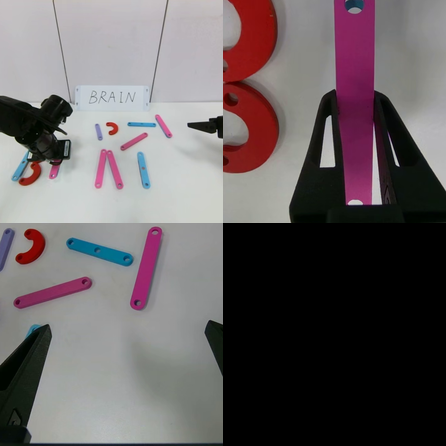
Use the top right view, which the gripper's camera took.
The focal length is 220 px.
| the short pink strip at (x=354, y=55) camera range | 10.6 centimeters |
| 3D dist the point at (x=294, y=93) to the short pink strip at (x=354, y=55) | 6.2 centimeters |
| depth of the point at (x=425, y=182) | 7.3 centimeters |
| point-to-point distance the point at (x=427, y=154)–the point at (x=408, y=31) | 9.5 centimeters |
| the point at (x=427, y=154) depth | 17.2 centimeters |
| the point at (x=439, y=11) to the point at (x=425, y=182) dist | 11.1 centimeters |
